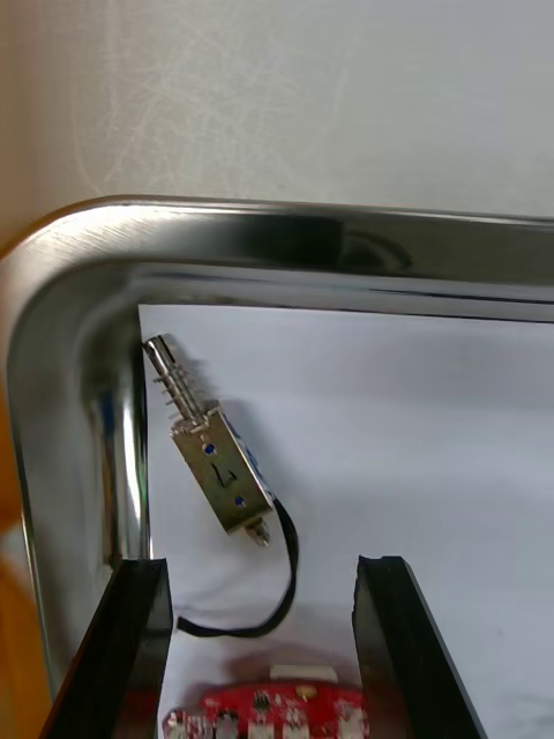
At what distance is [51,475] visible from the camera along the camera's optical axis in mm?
107

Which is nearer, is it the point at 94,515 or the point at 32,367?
the point at 32,367

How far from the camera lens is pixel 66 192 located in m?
0.11

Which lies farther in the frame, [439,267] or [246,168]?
[246,168]

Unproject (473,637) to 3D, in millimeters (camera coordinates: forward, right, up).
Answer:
(145, 67, -91)

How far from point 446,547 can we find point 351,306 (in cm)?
8.0

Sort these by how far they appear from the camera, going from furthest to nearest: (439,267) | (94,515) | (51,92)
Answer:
(94,515), (51,92), (439,267)

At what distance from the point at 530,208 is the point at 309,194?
0.173 ft

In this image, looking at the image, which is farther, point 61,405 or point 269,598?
point 269,598

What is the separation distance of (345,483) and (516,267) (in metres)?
0.07

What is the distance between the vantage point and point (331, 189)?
10.7 centimetres

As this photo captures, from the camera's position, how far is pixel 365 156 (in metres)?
0.10

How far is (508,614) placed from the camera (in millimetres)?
142

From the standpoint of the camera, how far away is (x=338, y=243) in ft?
0.27

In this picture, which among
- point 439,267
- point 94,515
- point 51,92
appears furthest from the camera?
point 94,515

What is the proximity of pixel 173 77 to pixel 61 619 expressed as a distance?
0.451ft

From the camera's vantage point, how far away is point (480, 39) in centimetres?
9.8

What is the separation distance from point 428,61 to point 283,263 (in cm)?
6.1

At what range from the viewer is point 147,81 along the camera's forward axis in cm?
10.1

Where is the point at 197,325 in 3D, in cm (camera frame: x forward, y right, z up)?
(11.7, -1.8, 0.9)

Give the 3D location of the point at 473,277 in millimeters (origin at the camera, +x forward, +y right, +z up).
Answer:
(83, 38, 15)

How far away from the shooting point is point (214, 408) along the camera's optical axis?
116 millimetres
